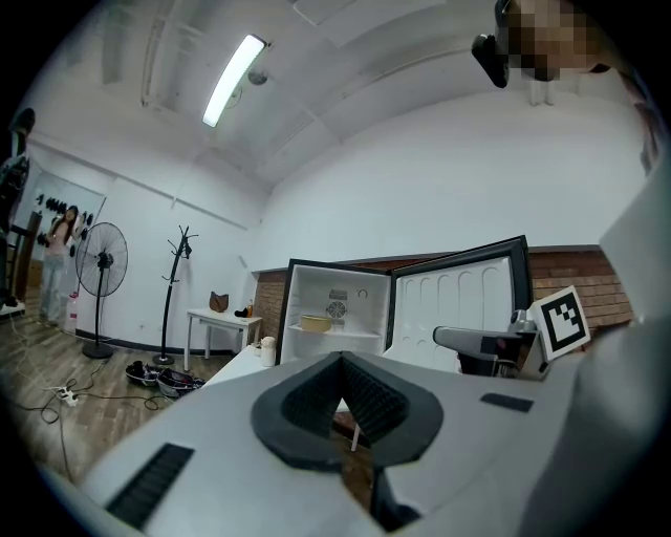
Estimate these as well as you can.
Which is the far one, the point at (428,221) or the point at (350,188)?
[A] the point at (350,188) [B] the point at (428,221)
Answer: [A] the point at (350,188)
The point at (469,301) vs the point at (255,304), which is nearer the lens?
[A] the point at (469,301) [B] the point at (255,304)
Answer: [A] the point at (469,301)
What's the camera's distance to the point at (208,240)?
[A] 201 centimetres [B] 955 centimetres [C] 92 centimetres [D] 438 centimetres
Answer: [A] 201 centimetres
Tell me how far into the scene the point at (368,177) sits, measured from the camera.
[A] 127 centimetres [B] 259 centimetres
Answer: [A] 127 centimetres
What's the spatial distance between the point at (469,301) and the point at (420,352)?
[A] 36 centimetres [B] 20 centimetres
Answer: [B] 20 centimetres
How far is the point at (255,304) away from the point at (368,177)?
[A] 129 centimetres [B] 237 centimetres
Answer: [B] 237 centimetres
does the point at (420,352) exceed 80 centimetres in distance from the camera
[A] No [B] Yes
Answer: [A] No
